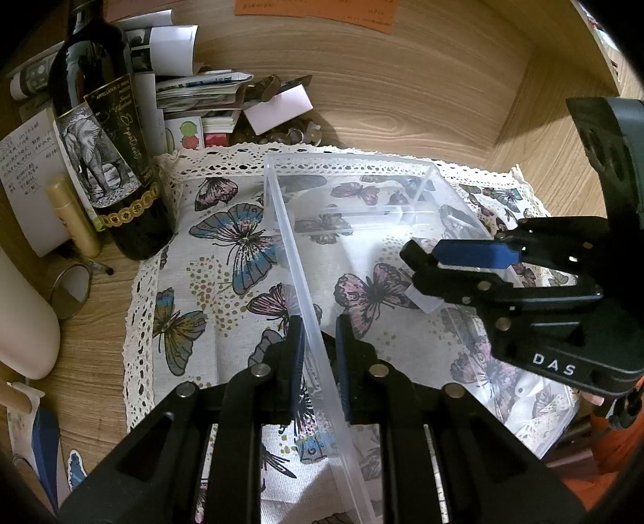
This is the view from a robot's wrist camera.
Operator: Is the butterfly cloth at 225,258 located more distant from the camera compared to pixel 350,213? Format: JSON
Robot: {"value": false}
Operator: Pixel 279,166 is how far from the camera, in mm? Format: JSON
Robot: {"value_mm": 176}
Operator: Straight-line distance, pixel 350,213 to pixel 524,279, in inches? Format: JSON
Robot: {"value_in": 9.9}
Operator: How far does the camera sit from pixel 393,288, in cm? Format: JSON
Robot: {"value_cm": 20.7}
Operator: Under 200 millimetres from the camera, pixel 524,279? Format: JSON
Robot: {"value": false}
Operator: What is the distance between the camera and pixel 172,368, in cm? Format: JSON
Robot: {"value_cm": 13.7}
